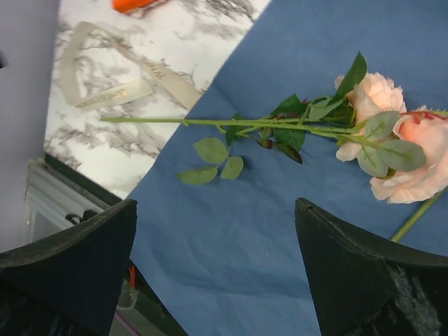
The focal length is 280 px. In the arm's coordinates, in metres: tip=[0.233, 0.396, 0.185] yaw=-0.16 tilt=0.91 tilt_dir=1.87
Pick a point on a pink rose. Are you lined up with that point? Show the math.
Pink rose: at (418, 185)
Spot straight below the gripper: (298, 176)
Gap right in the picture: about 0.103 m
Gap up in the picture: about 0.003 m
Picture right, in the arm's axes = (cos(yaw), sin(yaw)) = (cos(-0.16), sin(-0.16)) = (0.987, -0.159)
Picture up, in the arm's axes = (-sin(yaw), cos(yaw)) = (0.159, 0.987)
Move = gap right * picture right + gap up * picture up = 0.103 * (0.987, -0.159) + 0.003 * (0.159, 0.987) = (0.102, -0.013) m
New position = tip + move = (0.233, 0.396) + (0.102, -0.013) = (0.335, 0.383) m
Length of the move = sqrt(0.102^2 + (-0.013)^2) = 0.103 m
Lined up (within 0.02 m)? 0.103 >= 0.02, so no
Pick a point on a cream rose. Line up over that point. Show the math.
Cream rose: at (375, 94)
Spot straight below the gripper: (298, 176)
Gap right in the picture: about 0.073 m
Gap up in the picture: about 0.071 m
Picture right, in the arm's axes = (cos(yaw), sin(yaw)) = (cos(-0.16), sin(-0.16)) = (0.987, -0.159)
Picture up, in the arm's axes = (-sin(yaw), cos(yaw)) = (0.159, 0.987)
Move = gap right * picture right + gap up * picture up = 0.073 * (0.987, -0.159) + 0.071 * (0.159, 0.987) = (0.083, 0.058) m
New position = tip + move = (0.233, 0.396) + (0.083, 0.058) = (0.316, 0.454) m
Length of the move = sqrt(0.083^2 + 0.058^2) = 0.101 m
Lined up before the move (within 0.02 m)? 0.101 >= 0.02, so no
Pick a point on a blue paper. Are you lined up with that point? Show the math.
Blue paper: at (217, 251)
Spot straight below the gripper: (298, 176)
Gap right in the picture: about -0.104 m
Gap up in the picture: about -0.103 m
Picture right, in the arm's axes = (cos(yaw), sin(yaw)) = (cos(-0.16), sin(-0.16)) = (0.987, -0.159)
Picture up, in the arm's axes = (-sin(yaw), cos(yaw)) = (0.159, 0.987)
Move = gap right * picture right + gap up * picture up = -0.104 * (0.987, -0.159) + (-0.103) * (0.159, 0.987) = (-0.119, -0.085) m
New position = tip + move = (0.233, 0.396) + (-0.119, -0.085) = (0.114, 0.311) m
Length of the move = sqrt((-0.119)^2 + (-0.085)^2) = 0.146 m
Lined up (within 0.02 m)? 0.146 >= 0.02, so no
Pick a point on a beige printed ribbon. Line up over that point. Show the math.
Beige printed ribbon: at (129, 91)
Spot straight below the gripper: (298, 176)
Gap right in the picture: about -0.245 m
Gap up in the picture: about 0.114 m
Picture right, in the arm's axes = (cos(yaw), sin(yaw)) = (cos(-0.16), sin(-0.16)) = (0.987, -0.159)
Picture up, in the arm's axes = (-sin(yaw), cos(yaw)) = (0.159, 0.987)
Move = gap right * picture right + gap up * picture up = -0.245 * (0.987, -0.159) + 0.114 * (0.159, 0.987) = (-0.224, 0.151) m
New position = tip + move = (0.233, 0.396) + (-0.224, 0.151) = (0.009, 0.547) m
Length of the move = sqrt((-0.224)^2 + 0.151^2) = 0.270 m
Lined up before the move (within 0.02 m)? 0.270 >= 0.02, so no
